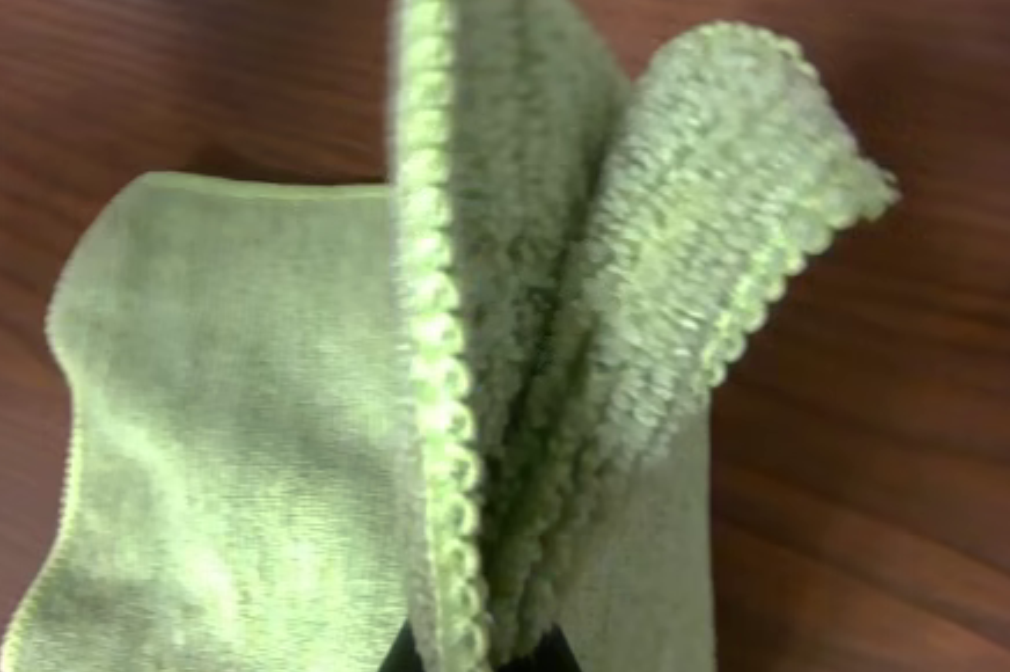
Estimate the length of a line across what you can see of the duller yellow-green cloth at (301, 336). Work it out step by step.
Real span: about 18.5 cm
Endpoints: (69, 264), (708, 464)
Apparent span = sqrt((708 - 69)^2 + (464 - 264)^2) = 670 px
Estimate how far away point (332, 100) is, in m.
0.22
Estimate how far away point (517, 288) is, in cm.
9.5
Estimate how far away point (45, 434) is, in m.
0.22
